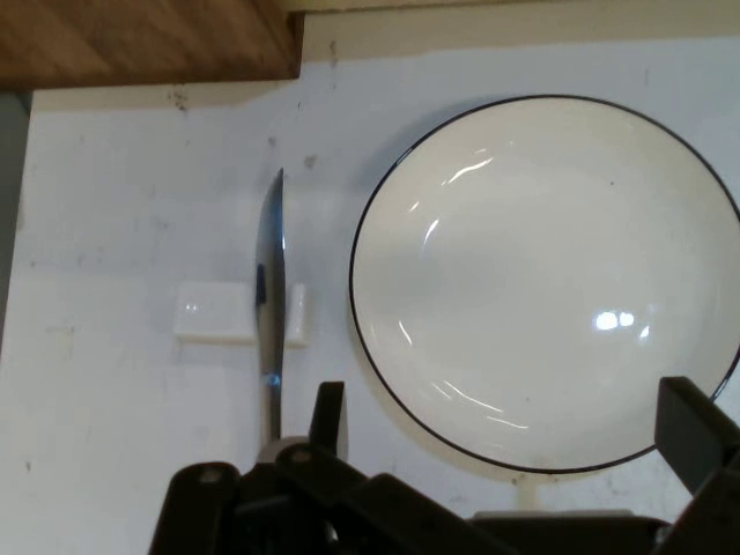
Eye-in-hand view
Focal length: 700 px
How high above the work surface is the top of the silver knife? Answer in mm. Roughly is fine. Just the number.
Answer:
15
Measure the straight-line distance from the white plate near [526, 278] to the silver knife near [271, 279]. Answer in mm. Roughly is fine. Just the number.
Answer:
134
